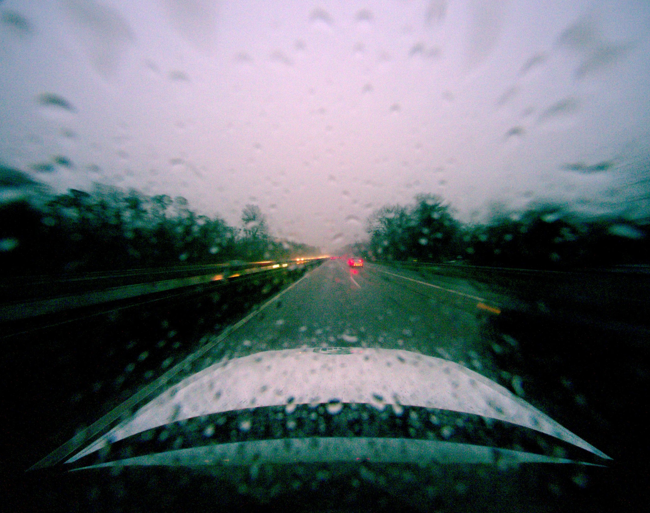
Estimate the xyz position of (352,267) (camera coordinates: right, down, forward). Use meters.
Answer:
(3.00, 1.60, 31.94)

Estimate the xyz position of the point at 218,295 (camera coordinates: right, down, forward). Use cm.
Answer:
(-367, 131, 801)

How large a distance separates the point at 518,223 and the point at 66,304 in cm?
2969

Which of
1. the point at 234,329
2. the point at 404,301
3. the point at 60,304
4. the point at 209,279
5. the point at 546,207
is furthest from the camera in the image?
the point at 546,207

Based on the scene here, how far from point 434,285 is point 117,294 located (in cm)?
1224

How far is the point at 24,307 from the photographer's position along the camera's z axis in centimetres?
301

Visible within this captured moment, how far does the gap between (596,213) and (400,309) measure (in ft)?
73.0

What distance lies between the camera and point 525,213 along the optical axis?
2161 cm

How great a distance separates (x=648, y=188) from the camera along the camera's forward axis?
43.8ft

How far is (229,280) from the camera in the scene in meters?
9.15

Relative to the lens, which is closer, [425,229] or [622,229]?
[622,229]

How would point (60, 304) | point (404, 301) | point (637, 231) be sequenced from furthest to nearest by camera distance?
1. point (637, 231)
2. point (404, 301)
3. point (60, 304)

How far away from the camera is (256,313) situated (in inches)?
263

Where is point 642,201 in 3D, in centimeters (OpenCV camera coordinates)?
(1779, -301, 1382)

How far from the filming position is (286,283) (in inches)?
547

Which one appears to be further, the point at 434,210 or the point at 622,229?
the point at 434,210

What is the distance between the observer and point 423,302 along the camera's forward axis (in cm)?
799

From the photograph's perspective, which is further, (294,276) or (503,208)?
(503,208)

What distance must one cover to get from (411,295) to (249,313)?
596cm

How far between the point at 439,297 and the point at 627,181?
44.7 ft

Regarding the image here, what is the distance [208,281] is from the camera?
6.64 meters

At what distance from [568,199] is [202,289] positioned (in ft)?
84.4

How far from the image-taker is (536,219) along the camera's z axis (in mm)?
20649
